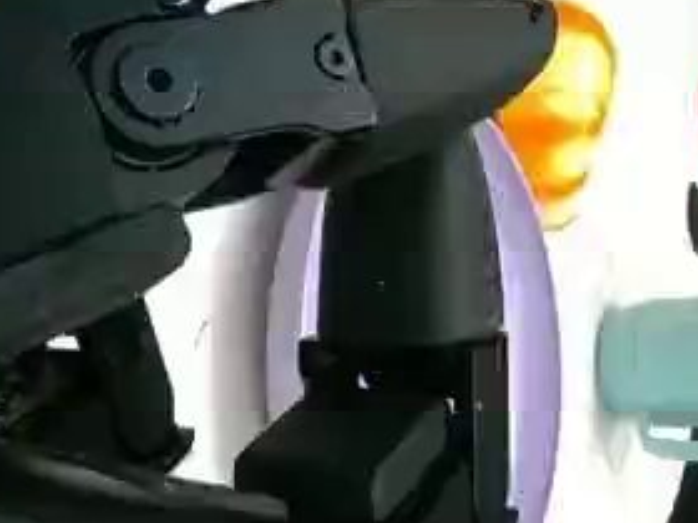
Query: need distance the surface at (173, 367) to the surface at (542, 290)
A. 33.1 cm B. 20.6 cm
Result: B. 20.6 cm
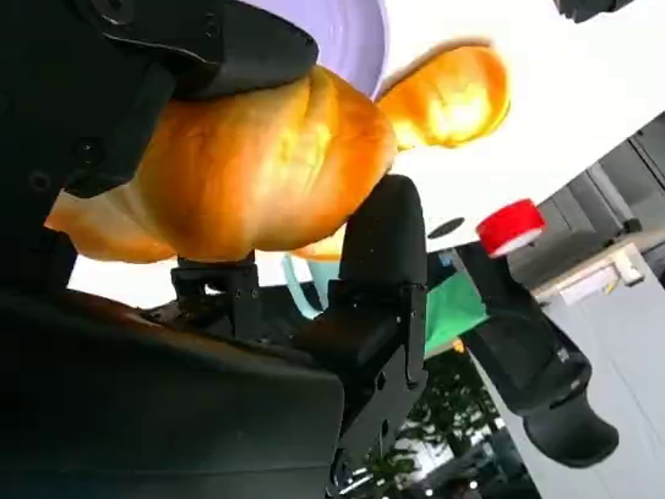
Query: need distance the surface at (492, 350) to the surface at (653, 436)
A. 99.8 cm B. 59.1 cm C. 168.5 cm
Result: A. 99.8 cm
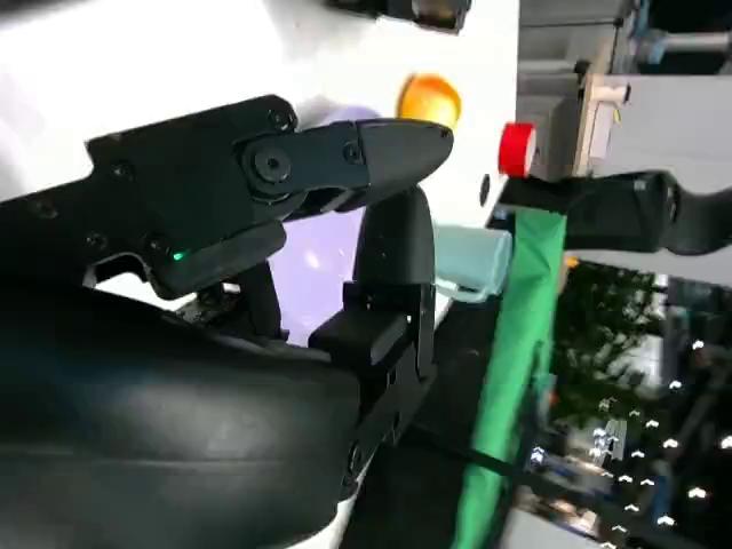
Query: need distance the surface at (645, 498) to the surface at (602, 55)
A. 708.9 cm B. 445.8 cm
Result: B. 445.8 cm
